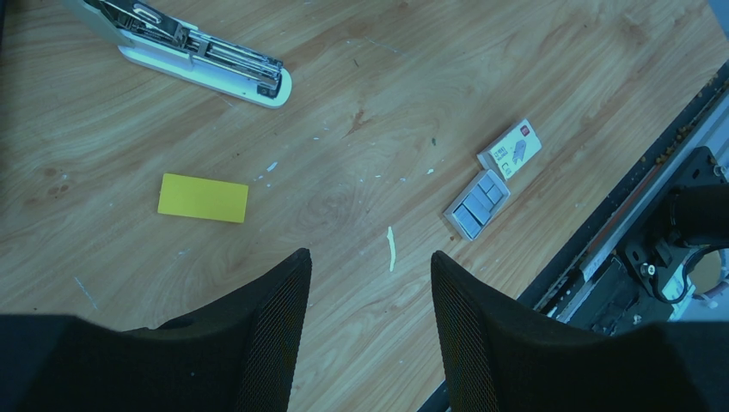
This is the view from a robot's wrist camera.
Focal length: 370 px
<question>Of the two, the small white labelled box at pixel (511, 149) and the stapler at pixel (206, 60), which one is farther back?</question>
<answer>The small white labelled box, I'd say.</answer>
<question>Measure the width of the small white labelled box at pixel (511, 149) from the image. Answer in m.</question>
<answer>Somewhere near 0.033 m.</answer>
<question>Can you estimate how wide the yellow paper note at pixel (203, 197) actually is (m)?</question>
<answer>0.025 m</answer>
